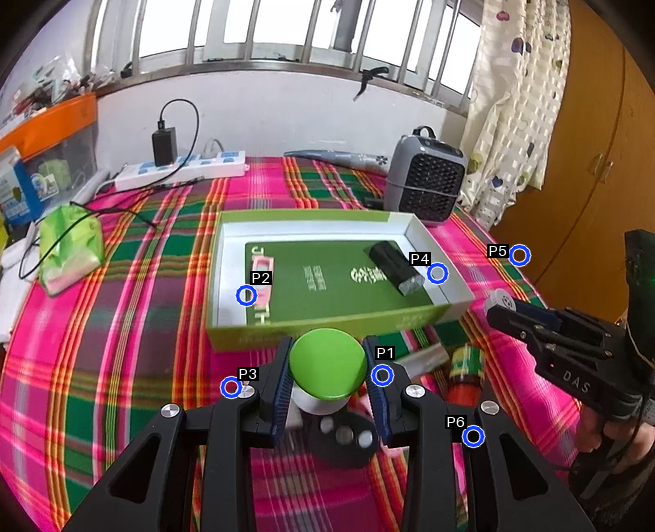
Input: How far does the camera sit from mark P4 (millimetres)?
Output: 273 mm.
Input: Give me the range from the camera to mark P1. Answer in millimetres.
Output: 87 mm.
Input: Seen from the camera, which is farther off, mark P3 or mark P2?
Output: Mark P2.
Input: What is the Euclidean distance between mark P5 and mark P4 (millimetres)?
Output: 924 mm.
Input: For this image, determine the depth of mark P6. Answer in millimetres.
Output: 60 mm.
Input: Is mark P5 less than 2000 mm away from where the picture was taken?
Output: Yep.
